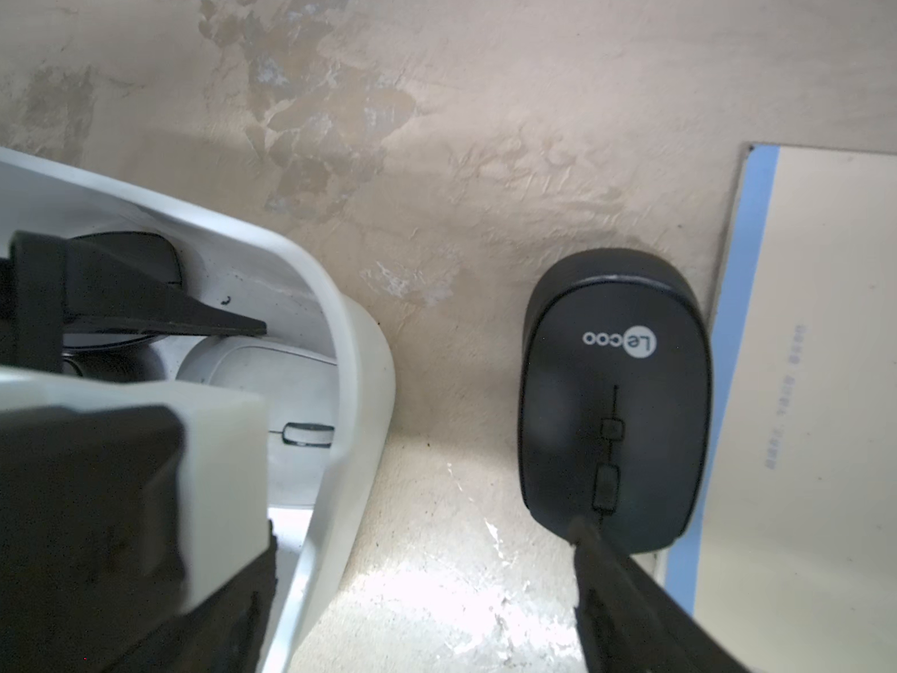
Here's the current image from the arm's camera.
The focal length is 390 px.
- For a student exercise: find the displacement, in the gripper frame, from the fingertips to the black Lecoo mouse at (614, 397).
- 59 millimeters right, 15 millimeters up and 38 millimeters forward
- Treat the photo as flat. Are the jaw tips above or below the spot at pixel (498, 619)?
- above
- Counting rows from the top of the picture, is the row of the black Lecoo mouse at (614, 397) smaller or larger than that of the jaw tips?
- smaller
